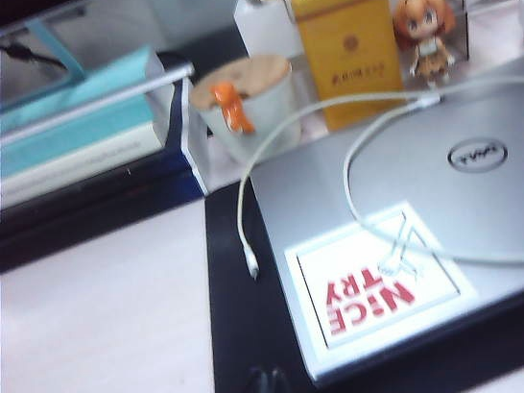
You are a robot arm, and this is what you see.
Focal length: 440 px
### How much left-right adjustment before the fingers are lined up with the silver laptop at column 451, row 228? Round it. Don't use digits.
nine centimetres right

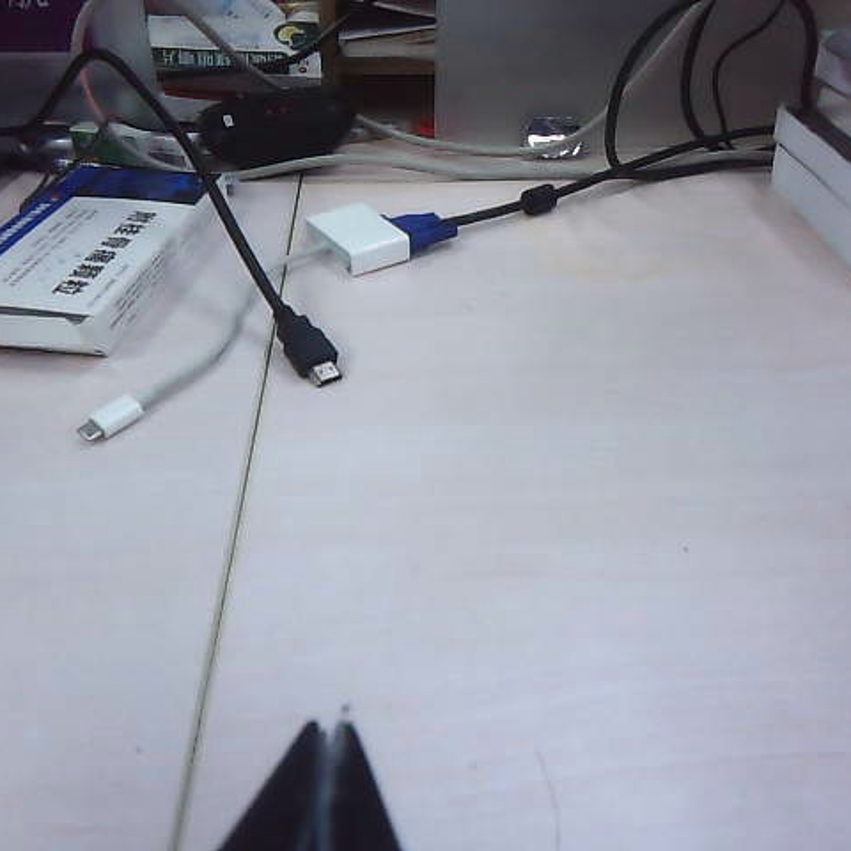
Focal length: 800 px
### How much left-right adjustment before the fingers are lined up with the blue-white box at column 64, row 266? Round it. Don't use digits.
seventeen centimetres left

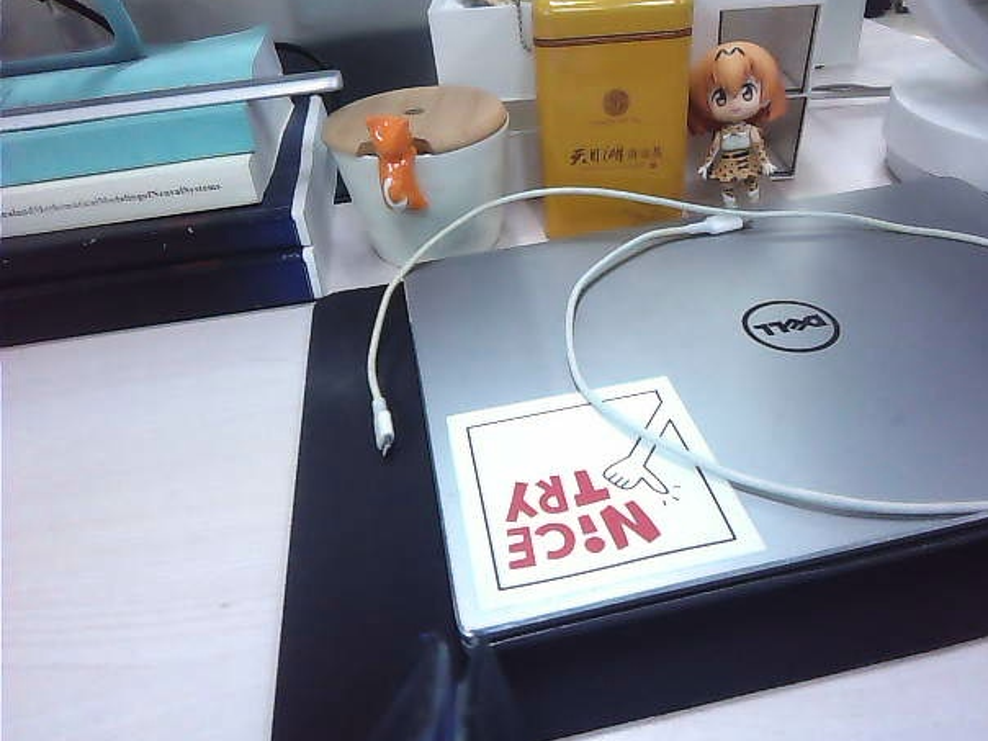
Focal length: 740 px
### How much left-right adjustment before the fingers are lined up with the silver laptop at column 736, row 413? Round it. Don't use digits.
eight centimetres right

